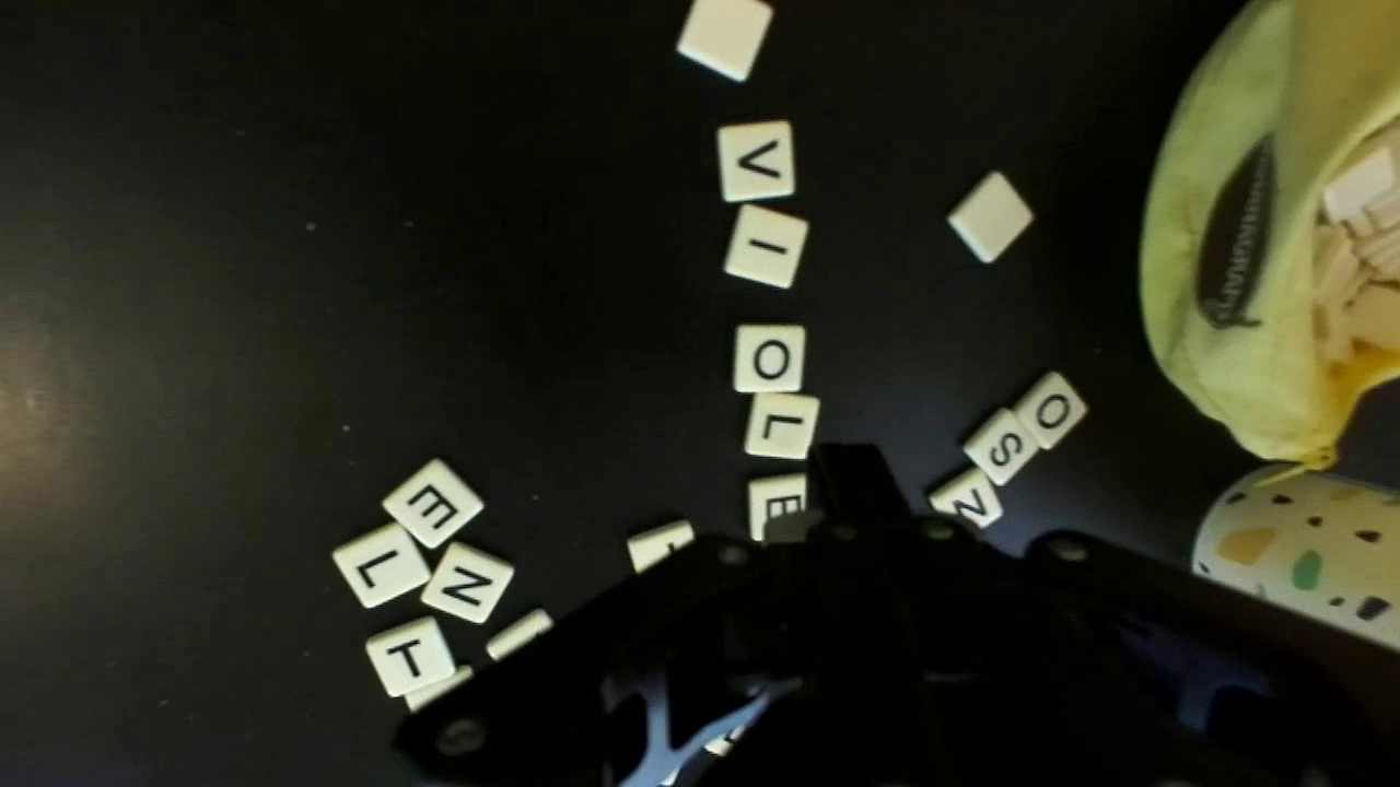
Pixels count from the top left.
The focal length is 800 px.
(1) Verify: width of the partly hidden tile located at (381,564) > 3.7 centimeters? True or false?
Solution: False
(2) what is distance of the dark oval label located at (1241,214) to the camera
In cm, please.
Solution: ~21.2 centimeters
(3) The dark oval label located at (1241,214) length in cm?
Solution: ~4.5 centimeters
